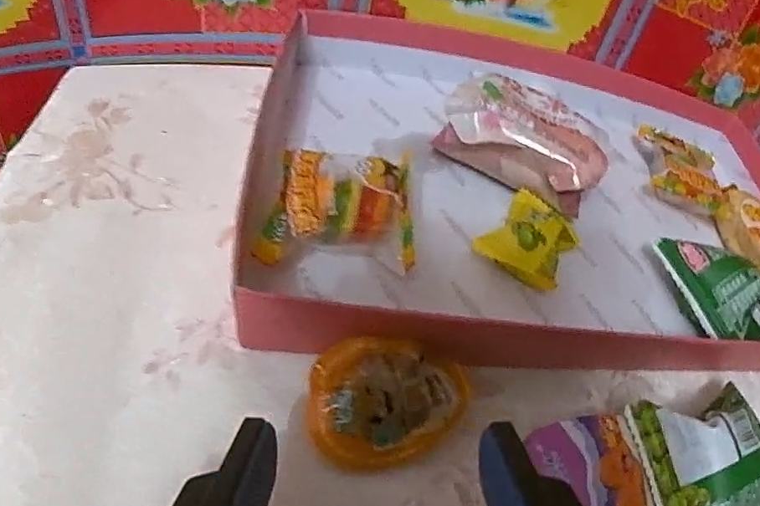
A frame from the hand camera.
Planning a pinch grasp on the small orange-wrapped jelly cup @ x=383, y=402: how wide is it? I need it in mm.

46 millimeters.

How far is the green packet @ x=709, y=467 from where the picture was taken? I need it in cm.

12.2 centimeters.

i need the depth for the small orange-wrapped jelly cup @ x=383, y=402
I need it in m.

0.137 meters.

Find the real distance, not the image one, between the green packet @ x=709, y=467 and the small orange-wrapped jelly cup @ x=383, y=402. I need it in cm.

10.0 centimeters.

